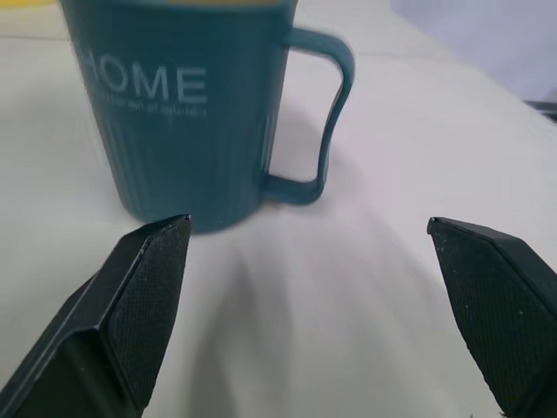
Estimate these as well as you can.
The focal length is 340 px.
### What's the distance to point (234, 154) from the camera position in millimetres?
130

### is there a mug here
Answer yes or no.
Yes.

